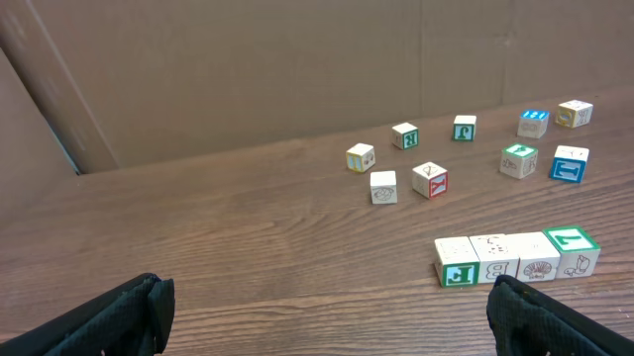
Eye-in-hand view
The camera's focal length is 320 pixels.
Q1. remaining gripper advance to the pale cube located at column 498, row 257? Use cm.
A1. 13.5

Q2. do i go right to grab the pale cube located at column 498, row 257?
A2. yep

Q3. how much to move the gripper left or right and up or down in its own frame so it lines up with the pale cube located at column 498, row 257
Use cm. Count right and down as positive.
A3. 14.8, 10.0

